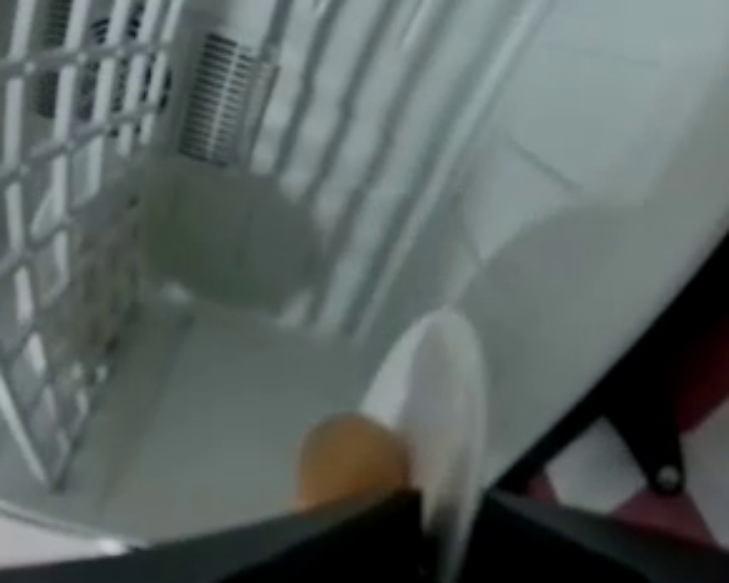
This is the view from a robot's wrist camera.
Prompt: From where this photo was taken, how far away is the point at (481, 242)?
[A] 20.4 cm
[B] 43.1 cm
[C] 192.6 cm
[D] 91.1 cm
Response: [A] 20.4 cm

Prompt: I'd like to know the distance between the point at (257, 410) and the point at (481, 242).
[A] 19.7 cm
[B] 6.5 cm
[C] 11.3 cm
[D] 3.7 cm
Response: [A] 19.7 cm

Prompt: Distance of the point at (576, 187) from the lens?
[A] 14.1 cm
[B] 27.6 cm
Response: [A] 14.1 cm

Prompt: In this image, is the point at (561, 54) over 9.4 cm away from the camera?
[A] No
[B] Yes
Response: [B] Yes

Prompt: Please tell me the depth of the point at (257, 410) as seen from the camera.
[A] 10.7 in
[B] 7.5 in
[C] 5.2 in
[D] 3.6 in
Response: [A] 10.7 in

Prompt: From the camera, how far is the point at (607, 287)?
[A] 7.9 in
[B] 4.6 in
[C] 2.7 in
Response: [B] 4.6 in

